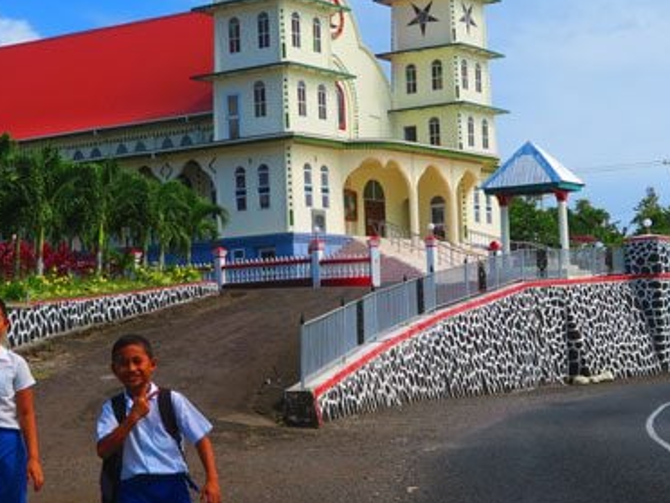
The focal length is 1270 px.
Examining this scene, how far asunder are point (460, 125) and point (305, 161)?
9978 millimetres

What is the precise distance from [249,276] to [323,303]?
7.06 meters

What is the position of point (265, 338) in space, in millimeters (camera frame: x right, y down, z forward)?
(-1362, 1697, 25008)

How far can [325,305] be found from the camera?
29.4m

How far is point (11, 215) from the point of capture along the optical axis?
31273mm

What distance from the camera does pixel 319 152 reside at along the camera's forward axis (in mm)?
46537

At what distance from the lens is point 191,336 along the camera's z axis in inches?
1010

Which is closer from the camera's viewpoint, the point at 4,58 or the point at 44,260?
the point at 44,260

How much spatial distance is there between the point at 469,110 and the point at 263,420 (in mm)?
37121

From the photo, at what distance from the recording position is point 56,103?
174 ft

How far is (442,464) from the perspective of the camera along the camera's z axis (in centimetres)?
1343

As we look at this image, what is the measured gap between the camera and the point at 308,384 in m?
18.3

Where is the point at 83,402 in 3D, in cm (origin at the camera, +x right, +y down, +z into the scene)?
(-368, 222, 1870)

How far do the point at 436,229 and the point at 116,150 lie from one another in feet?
43.6

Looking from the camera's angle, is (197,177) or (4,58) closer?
(197,177)

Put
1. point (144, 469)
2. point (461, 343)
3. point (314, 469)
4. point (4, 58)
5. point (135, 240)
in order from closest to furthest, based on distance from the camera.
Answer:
point (144, 469), point (314, 469), point (461, 343), point (135, 240), point (4, 58)

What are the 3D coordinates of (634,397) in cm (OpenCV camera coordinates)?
(573, 279, 2432)

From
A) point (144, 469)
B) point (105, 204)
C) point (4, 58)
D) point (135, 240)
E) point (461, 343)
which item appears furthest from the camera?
point (4, 58)

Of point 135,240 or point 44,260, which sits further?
point 135,240

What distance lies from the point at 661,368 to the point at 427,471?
2479 centimetres

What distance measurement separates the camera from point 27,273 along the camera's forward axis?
118ft

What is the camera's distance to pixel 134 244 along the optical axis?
46.2m

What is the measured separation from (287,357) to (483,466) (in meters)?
10.0
